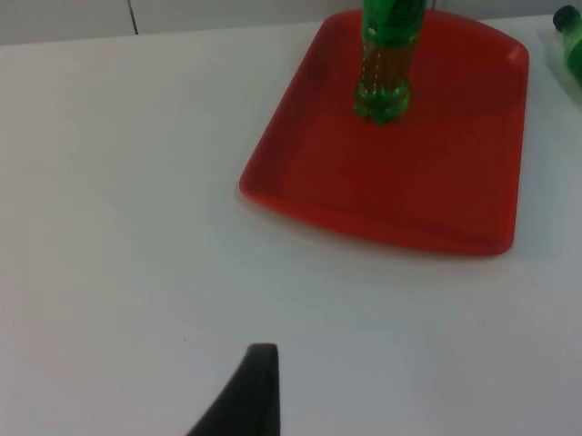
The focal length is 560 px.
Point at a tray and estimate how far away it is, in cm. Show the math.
Pixel: (436, 181)
Edge pixels: (284, 93), (521, 150)
Span in pixels = √((521 − 284)² + (150 − 93)²) = 244 px
True span ≈ 25.7 cm
Depth = focal length × true span / span in pixels = 560 × 25.7 / 244 = 59.0 cm
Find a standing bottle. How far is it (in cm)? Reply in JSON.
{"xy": [386, 64], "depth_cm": 55.3}
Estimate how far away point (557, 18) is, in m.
0.69
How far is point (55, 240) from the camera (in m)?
0.51
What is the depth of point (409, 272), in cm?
48.5
